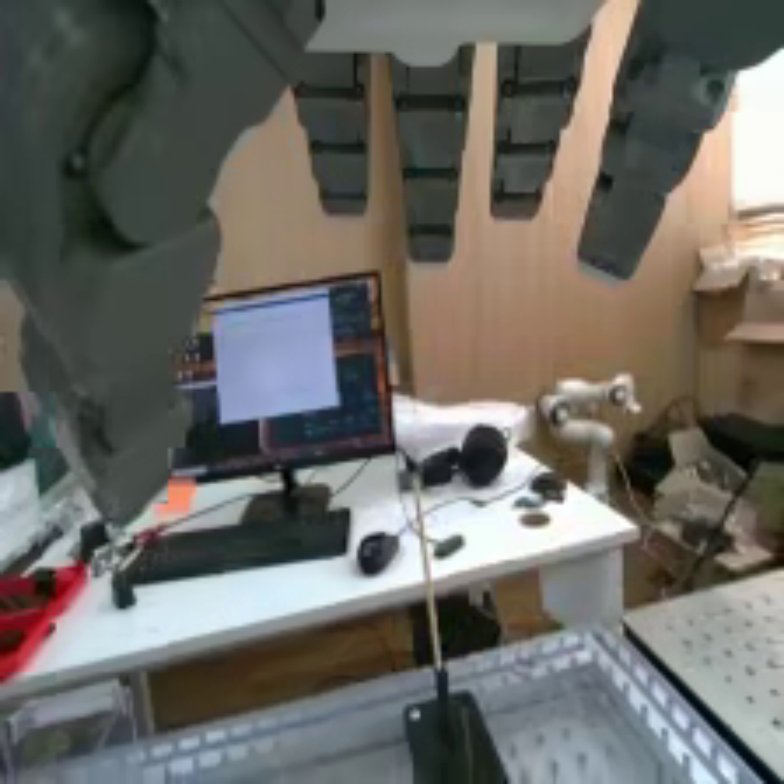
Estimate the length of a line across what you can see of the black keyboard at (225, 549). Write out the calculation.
Actual size ≈ 41.9 cm
Opposite edges: (135, 562), (347, 532)
Apparent size = √((347 - 135)² + (562 - 532)²) = 214 px
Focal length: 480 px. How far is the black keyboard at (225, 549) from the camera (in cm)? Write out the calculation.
Distance = focal length · actual size / apparent size = 480 · 41.9 / 214 = 94.0 cm
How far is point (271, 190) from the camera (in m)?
2.613
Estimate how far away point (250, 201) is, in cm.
259.7
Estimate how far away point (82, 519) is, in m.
1.094
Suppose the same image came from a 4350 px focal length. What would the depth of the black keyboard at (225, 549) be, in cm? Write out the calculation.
Distance = focal length · actual size / apparent size = 4350 · 41.9 / 214 = 851.7 cm
